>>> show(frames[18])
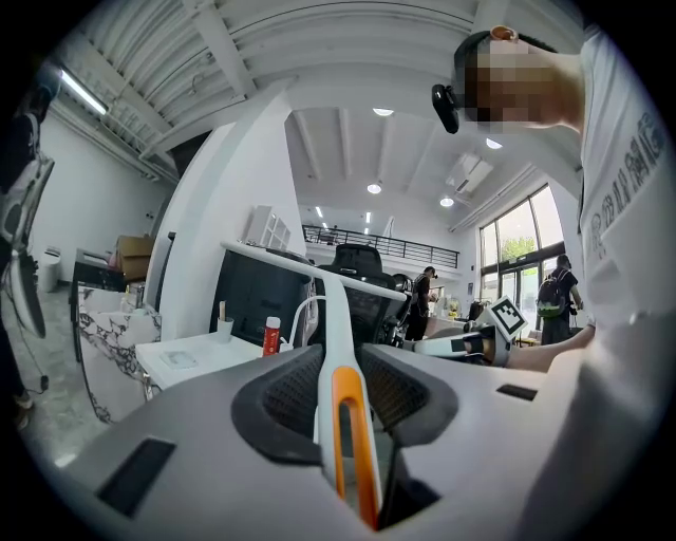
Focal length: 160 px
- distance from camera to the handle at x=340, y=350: 0.11 meters
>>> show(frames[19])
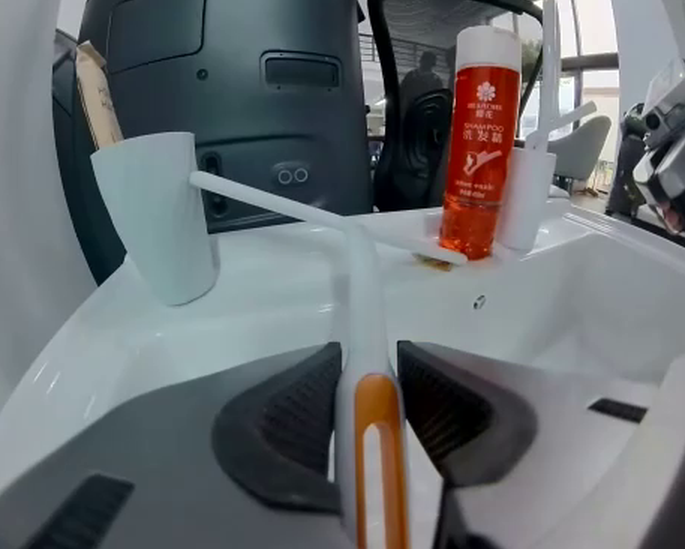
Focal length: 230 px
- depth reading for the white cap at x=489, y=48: 0.10 meters
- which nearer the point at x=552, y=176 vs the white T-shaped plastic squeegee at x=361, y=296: The white T-shaped plastic squeegee at x=361, y=296
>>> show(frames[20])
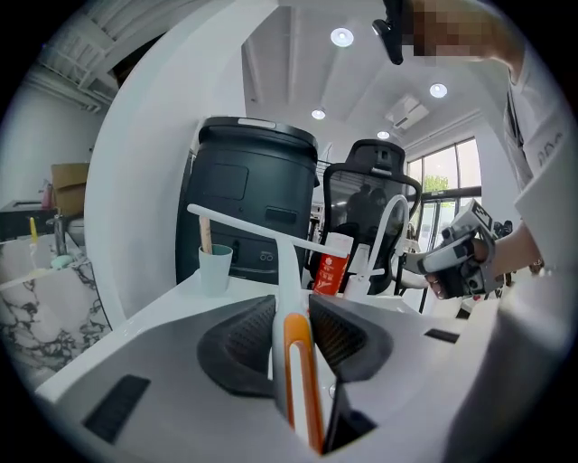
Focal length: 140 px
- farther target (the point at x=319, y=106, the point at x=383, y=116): The point at x=319, y=106
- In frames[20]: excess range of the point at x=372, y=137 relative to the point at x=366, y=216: 4.14 meters
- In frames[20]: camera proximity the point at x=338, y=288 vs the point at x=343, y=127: The point at x=338, y=288
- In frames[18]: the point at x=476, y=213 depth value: 4.28 meters
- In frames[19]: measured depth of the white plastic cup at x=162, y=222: 0.13 meters
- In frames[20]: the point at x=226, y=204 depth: 0.45 meters
